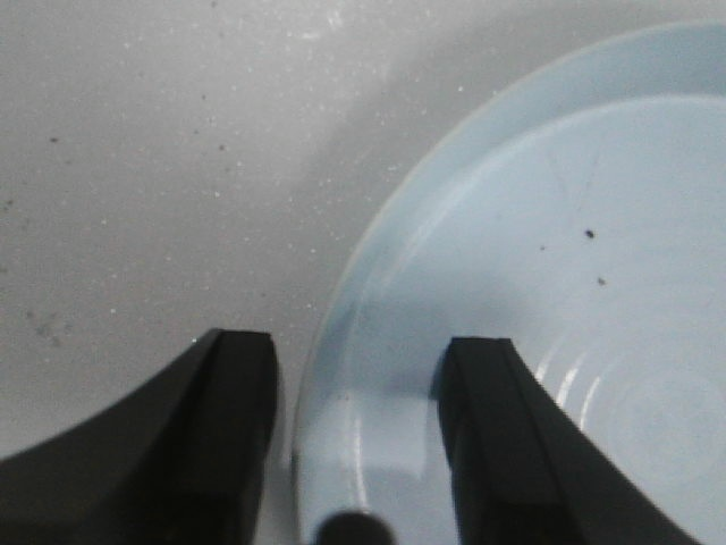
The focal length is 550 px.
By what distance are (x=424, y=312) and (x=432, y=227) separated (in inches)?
0.79

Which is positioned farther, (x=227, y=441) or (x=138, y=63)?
(x=138, y=63)

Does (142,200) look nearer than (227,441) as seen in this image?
No

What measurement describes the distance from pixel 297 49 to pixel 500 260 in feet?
0.220

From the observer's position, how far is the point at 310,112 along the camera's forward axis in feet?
0.413

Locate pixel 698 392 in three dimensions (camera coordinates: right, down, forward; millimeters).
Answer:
(82, 36, 138)

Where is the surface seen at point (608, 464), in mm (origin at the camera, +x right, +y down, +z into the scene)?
(34, 30, 78)

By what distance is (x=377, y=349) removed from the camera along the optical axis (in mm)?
129

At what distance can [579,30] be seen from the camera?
0.429 feet

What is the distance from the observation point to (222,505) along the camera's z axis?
0.071m

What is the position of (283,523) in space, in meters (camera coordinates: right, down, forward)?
(-0.019, 0.064, 0.130)

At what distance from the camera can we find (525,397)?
9.4 centimetres

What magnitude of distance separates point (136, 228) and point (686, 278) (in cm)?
13.0

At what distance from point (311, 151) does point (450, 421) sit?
6.5 centimetres

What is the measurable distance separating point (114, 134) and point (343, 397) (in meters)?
0.078

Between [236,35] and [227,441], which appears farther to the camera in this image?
[236,35]

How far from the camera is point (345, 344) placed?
0.128 metres

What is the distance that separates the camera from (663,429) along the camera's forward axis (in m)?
0.138

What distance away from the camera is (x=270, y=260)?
127mm

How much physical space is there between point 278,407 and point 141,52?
0.084m

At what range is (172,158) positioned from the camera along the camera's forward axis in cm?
12.3
